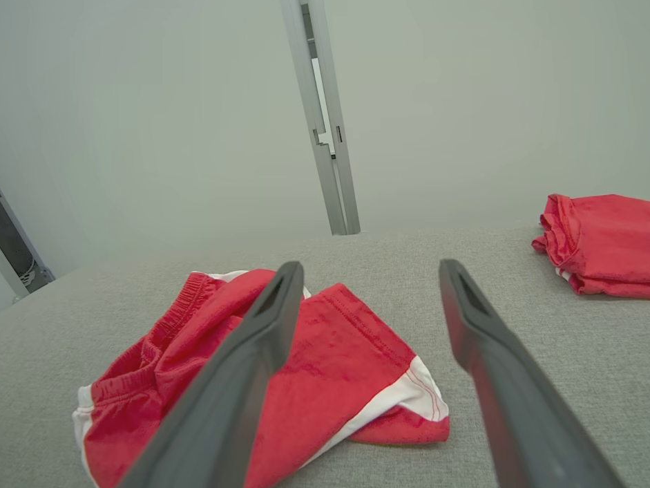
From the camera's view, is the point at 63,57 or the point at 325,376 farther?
the point at 63,57

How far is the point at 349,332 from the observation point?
0.261m

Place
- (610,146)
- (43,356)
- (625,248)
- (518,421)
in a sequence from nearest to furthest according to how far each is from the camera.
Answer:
1. (518,421)
2. (625,248)
3. (43,356)
4. (610,146)

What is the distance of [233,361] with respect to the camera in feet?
0.250

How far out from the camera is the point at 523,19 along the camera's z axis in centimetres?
59.0

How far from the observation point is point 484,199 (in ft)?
2.471

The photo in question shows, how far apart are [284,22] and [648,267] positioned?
0.732 meters

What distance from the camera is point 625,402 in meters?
0.203

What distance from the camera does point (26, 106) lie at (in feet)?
3.011

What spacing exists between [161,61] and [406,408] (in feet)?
2.861

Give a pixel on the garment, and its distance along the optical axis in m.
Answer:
(304, 370), 0.253 m

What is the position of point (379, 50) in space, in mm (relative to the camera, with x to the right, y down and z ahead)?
(111, -389, 675)

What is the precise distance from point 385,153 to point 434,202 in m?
0.165

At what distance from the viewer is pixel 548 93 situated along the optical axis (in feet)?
2.076

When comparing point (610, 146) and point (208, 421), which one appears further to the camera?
point (610, 146)

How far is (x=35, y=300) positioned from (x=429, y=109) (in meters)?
0.787

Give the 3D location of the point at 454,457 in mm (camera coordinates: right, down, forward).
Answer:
(81, 134, 205)

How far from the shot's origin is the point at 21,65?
87.0 centimetres
